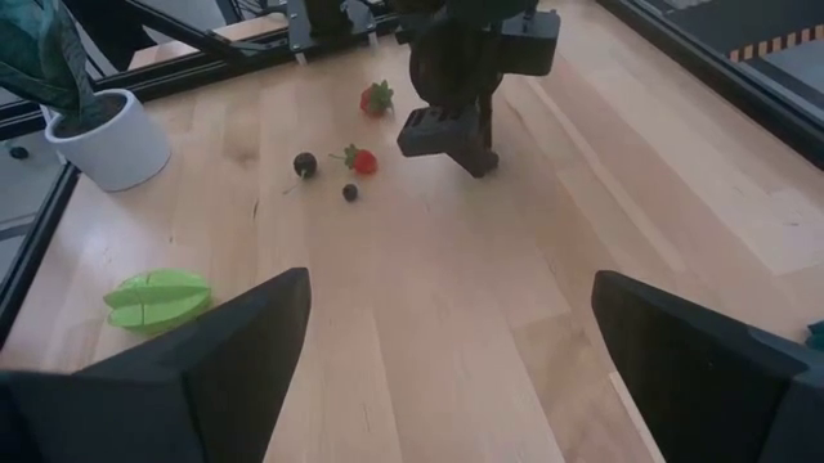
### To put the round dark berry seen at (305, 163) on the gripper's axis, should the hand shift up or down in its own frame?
down

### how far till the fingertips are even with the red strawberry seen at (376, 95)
around 39.8 cm

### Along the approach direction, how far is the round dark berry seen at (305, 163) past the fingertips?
around 33.0 cm

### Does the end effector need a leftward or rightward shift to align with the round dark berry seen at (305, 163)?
left

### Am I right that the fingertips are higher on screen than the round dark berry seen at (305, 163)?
no

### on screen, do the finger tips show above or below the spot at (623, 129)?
below

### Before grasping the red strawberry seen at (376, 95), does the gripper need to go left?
yes

